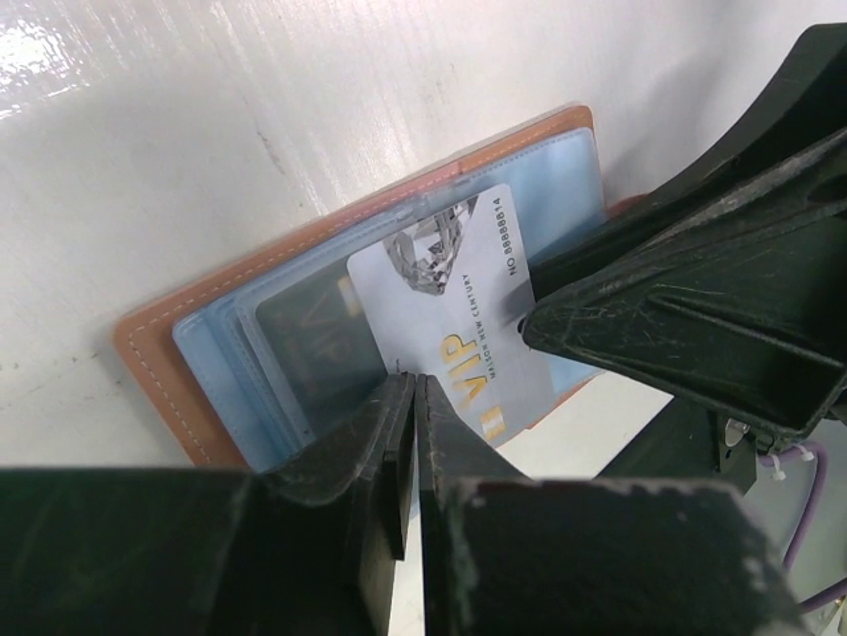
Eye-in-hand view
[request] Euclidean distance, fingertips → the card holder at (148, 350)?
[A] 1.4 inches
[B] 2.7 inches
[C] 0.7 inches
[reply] B
